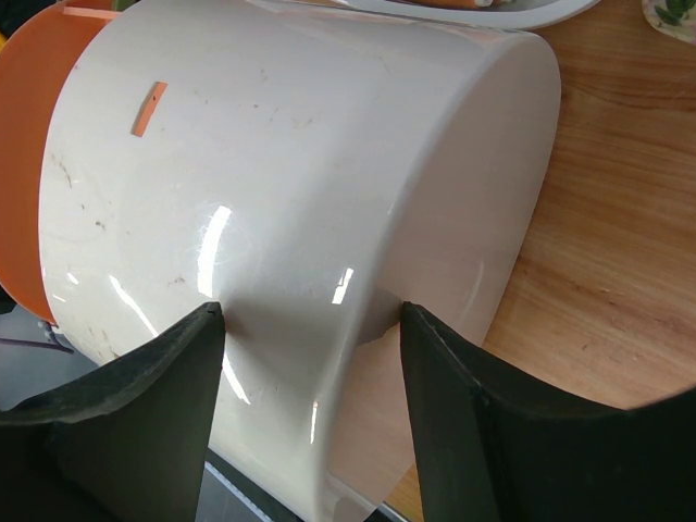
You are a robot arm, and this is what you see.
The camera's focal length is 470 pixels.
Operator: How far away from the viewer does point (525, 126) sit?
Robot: around 21.1 cm
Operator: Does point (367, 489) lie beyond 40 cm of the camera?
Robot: no
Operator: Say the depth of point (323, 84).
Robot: around 14.3 cm
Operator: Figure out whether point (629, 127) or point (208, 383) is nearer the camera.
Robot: point (208, 383)
